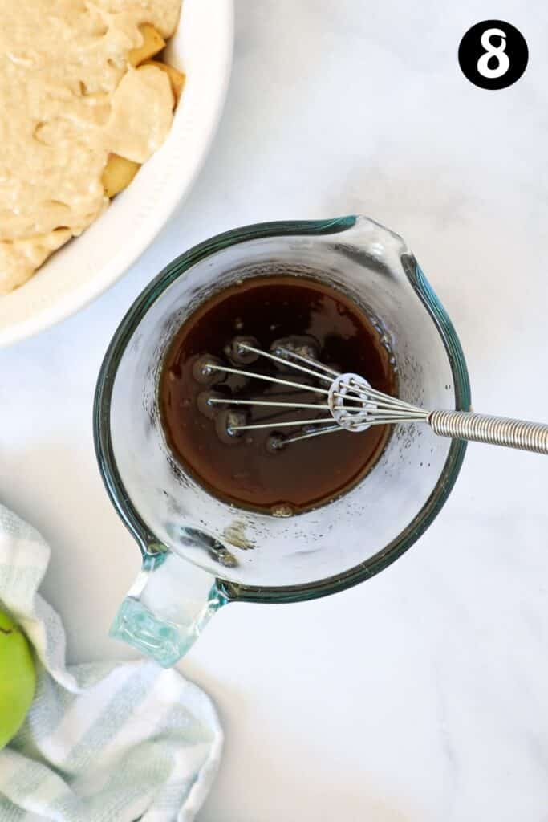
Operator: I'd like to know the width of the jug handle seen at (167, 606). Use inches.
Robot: 1.1 in
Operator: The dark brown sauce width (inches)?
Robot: 3.1 in
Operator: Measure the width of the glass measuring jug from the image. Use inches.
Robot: 4.7 in
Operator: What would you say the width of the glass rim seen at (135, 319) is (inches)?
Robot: 4.7 in
